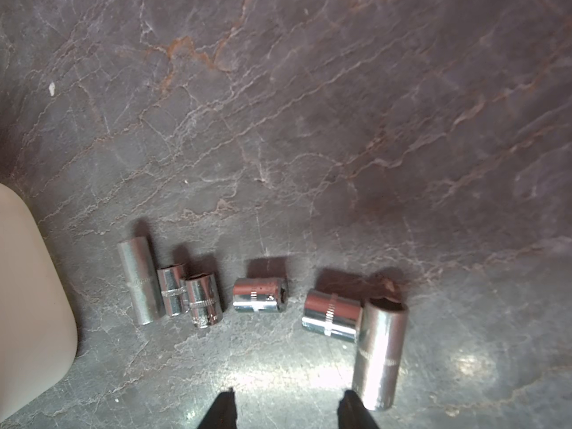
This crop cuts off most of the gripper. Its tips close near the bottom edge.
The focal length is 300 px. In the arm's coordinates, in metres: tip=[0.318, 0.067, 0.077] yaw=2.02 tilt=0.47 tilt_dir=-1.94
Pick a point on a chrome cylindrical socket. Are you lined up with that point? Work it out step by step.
Chrome cylindrical socket: at (375, 368)
Where the gripper would land: (326, 328)
Error right in the image ≈ 0.026 m
Error up in the image ≈ -0.008 m
Image right, in the arm's axes = (cos(yaw), sin(yaw)) = (cos(2.02), sin(2.02)) = (-0.434, 0.901)
Image up, in the arm's axes = (-sin(yaw), cos(yaw)) = (-0.901, -0.434)
Move = error right * image right + error up * image up = 0.026 * (-0.434, 0.901) + (-0.008) * (-0.901, -0.434) = (-0.004, 0.027) m
Target = tip + move = (0.318, 0.067) + (-0.004, 0.027) = (0.314, 0.094) m
Distance to move = sqrt((-0.004)^2 + 0.027^2) = 0.027 m
Lined up (within 0.02 m)? 0.027 >= 0.02, so no
